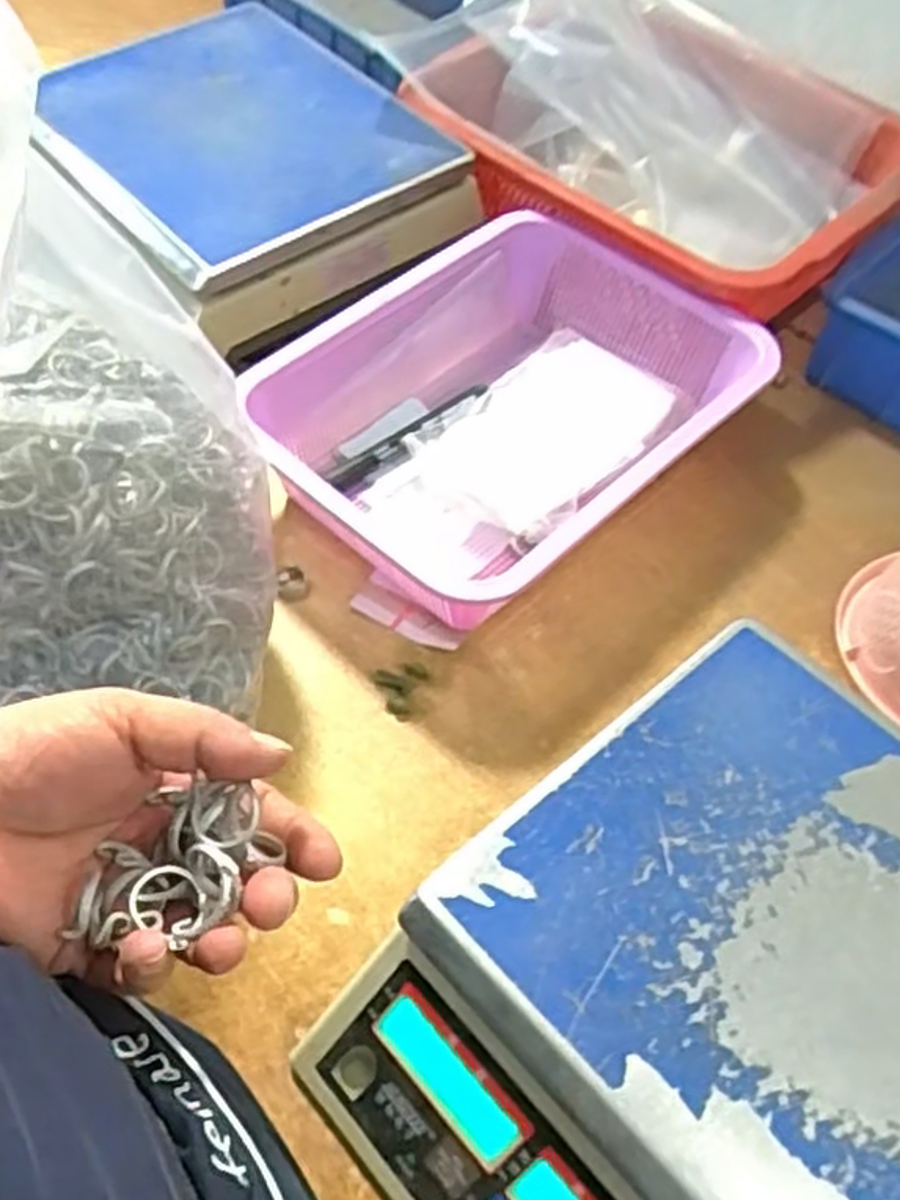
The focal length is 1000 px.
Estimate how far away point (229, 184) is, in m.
0.703
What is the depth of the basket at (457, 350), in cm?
65.5
